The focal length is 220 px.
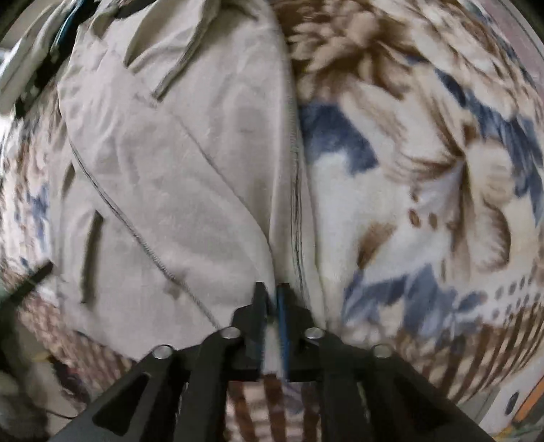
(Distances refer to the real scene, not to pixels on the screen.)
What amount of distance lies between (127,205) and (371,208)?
0.164 m

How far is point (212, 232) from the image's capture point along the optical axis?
12.6 centimetres

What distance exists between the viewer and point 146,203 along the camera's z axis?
0.450ft

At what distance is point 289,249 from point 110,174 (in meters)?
0.157

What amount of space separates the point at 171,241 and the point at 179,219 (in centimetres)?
1.6

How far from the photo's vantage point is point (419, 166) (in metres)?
0.095

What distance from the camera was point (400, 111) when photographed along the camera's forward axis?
0.323 feet

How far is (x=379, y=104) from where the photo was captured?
103mm

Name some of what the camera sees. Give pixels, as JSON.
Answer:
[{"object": "blanket", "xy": [435, 161]}]

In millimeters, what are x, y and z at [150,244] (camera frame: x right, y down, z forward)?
(-83, 15, 135)

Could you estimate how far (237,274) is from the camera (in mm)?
120

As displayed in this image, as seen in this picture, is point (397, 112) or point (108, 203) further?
point (108, 203)

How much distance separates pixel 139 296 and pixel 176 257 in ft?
0.161

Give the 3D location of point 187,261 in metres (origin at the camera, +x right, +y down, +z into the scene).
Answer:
(-0.052, 0.024, 0.127)

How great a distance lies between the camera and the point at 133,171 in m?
0.142

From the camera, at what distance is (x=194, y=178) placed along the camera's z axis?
0.131m
